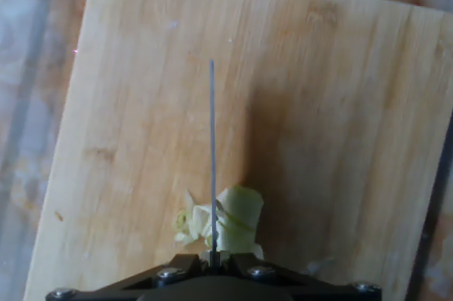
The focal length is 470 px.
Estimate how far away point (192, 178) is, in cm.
29.8
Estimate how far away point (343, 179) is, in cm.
29.2
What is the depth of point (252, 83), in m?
0.293
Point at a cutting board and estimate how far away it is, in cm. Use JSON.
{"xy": [339, 61], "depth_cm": 29.0}
